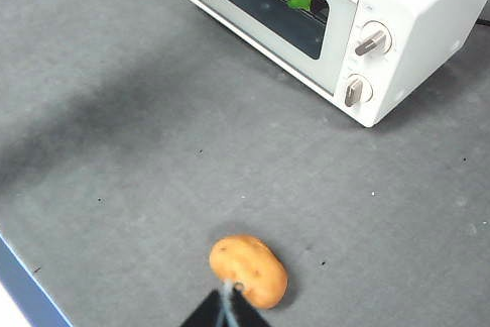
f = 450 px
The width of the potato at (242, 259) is 4.8 cm.
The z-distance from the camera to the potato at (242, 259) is 47.1 cm.
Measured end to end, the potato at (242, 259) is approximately 8.8 cm.
